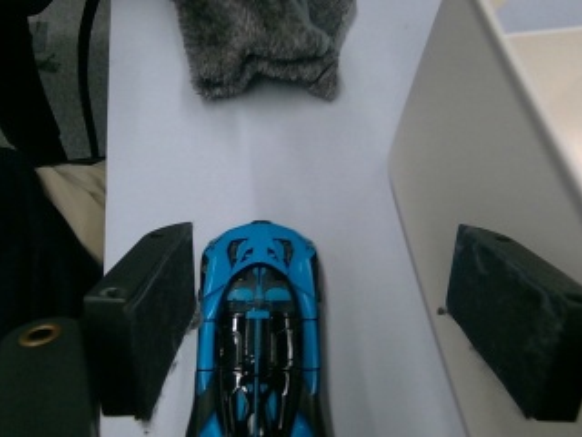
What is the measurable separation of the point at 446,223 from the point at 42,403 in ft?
0.571

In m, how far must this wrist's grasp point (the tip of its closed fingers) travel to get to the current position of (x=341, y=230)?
0.148

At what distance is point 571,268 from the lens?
0.286 feet

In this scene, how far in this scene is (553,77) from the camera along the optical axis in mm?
251

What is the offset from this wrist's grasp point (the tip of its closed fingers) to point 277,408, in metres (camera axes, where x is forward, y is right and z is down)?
(0.073, -0.013, 0.083)

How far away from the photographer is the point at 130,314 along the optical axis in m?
0.065

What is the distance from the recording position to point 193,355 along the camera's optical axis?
0.725 ft

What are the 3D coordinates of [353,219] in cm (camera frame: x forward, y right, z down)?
(26.2, 4.1, 0.1)

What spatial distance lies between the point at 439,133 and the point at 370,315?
0.366ft

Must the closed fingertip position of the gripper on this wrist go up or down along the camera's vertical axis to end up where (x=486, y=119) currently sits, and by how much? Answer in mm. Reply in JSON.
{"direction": "up", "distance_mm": 38}

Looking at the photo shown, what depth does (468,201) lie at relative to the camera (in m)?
0.162

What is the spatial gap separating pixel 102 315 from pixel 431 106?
0.170m

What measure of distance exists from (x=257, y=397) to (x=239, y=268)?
6.8cm

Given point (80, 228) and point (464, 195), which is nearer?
point (464, 195)

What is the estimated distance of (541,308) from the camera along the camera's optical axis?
0.072 metres

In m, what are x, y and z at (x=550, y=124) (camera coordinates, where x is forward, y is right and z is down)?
(0.093, 0.060, -0.022)

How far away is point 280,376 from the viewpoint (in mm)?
190

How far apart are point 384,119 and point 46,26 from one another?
1437mm

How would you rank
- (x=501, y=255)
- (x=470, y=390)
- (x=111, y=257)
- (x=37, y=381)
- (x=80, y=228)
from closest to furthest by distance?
(x=37, y=381)
(x=501, y=255)
(x=470, y=390)
(x=111, y=257)
(x=80, y=228)

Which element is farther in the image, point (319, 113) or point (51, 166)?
point (51, 166)

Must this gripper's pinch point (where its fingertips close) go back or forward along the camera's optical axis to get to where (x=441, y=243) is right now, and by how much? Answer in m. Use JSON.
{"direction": "forward", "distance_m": 0.085}

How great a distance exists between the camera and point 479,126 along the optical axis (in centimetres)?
13.4

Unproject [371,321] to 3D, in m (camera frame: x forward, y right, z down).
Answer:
(0.232, 0.047, 0.060)

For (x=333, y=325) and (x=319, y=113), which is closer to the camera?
(x=333, y=325)

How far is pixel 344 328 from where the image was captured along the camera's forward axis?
230mm

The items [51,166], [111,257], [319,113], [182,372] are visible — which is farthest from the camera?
[51,166]

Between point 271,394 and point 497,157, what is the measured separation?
14.1 centimetres
